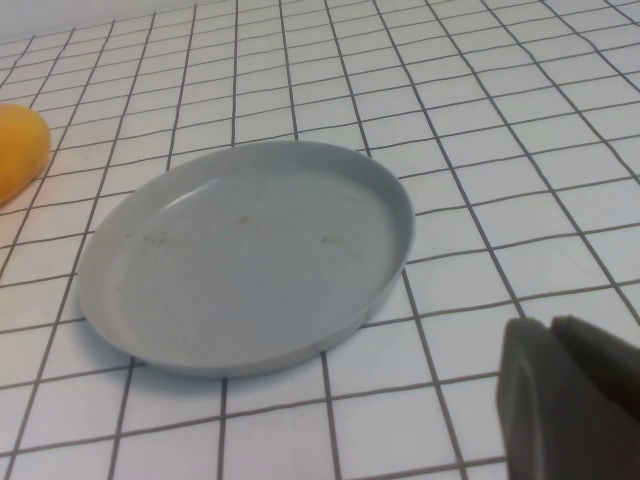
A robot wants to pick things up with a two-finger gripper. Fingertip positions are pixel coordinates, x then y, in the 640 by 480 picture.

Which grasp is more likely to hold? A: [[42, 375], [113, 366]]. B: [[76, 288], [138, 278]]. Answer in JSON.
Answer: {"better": "B", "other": "finger_hits_object"}

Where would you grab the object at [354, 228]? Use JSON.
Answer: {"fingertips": [[125, 396], [175, 332]]}

